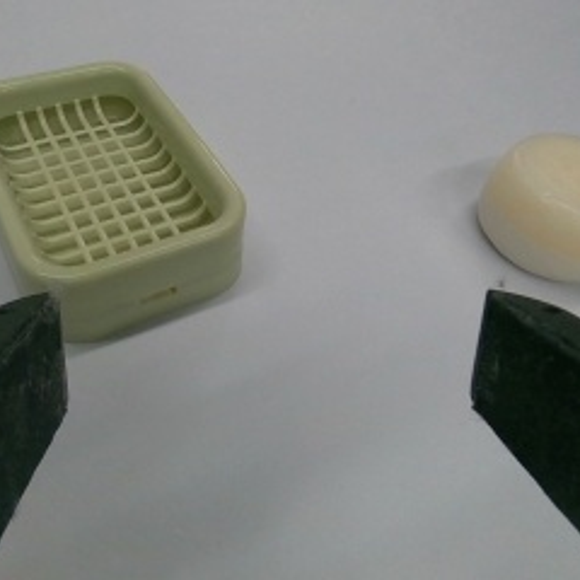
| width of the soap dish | 83 millimeters |
